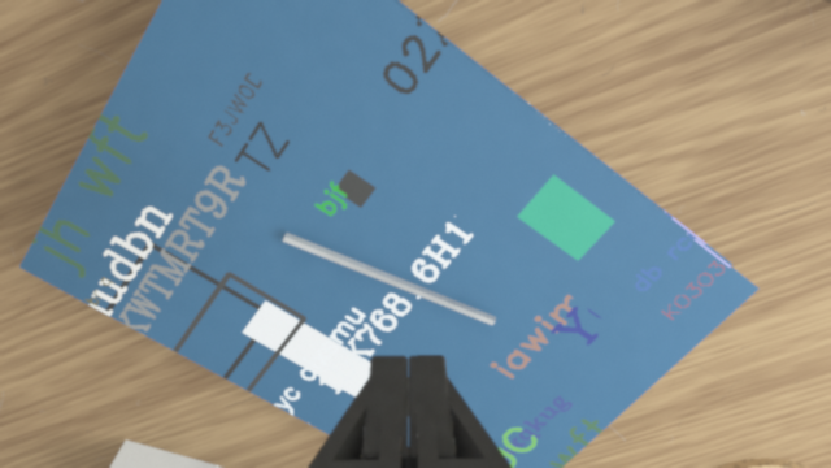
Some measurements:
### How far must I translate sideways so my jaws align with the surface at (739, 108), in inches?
From here, 4.0 in to the right.

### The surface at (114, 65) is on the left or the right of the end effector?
Left!

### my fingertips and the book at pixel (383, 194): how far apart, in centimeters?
6.7 cm.

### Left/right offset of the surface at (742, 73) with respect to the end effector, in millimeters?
Roughly 101 mm to the right.

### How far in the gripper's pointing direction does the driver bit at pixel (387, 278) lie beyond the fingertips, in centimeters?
Looks like 6.1 cm.

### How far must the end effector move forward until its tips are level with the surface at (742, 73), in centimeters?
The surface at (742, 73) is 8.1 cm ahead.

